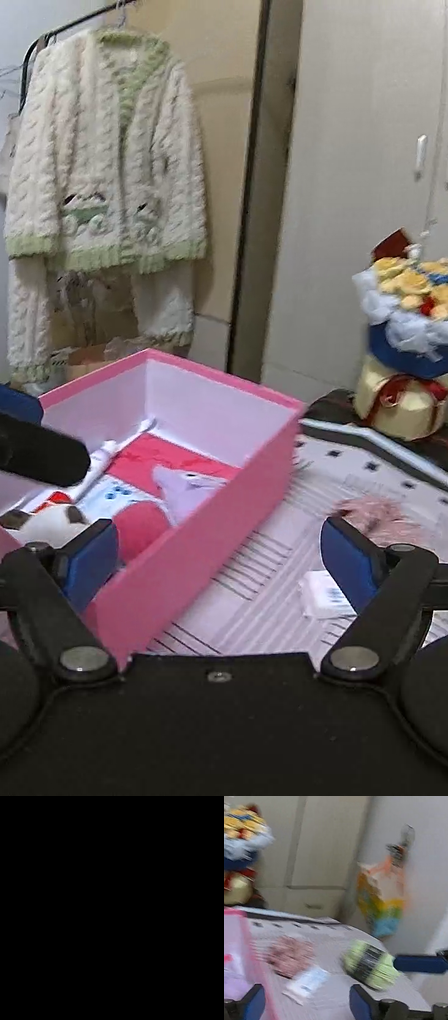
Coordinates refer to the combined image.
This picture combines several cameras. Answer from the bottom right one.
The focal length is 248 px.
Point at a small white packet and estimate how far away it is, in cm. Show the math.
Pixel: (307, 982)
Edge pixels: (297, 975), (315, 992)
Apparent size = √((315 − 297)² + (992 − 975)²) = 25 px
Real size ≈ 4.6 cm
Distance from the camera = focal length × real size / apparent size = 248 × 4.6 / 25 = 45.6 cm
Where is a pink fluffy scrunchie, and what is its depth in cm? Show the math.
Pixel: (290, 954)
Edge pixels: (272, 969), (308, 941)
Apparent size = √((308 − 272)² + (969 − 941)²) = 46 px
Real size ≈ 9.8 cm
Distance from the camera = focal length × real size / apparent size = 248 × 9.8 / 46 = 52.8 cm
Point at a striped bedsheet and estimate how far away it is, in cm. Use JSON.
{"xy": [328, 1019], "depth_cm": 42.0}
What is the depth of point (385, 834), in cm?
106.4
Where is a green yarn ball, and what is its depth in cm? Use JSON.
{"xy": [370, 967], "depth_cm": 48.5}
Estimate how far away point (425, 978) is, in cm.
92.2
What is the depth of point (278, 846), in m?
1.09
